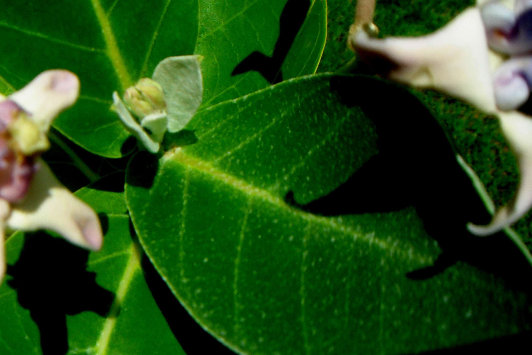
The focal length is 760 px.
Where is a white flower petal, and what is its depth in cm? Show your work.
Pixel: (438, 59)
Edges: (353, 46), (489, 68)
Size in the image = √((489 - 353)² + (68 - 46)²) = 138 px
True size ≈ 1.9 cm
Distance = focal length · true size / size in the image = 760 · 1.9 / 138 = 10.5 cm
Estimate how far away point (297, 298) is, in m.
0.12
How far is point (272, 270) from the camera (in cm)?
12.5
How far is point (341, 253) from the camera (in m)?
0.12
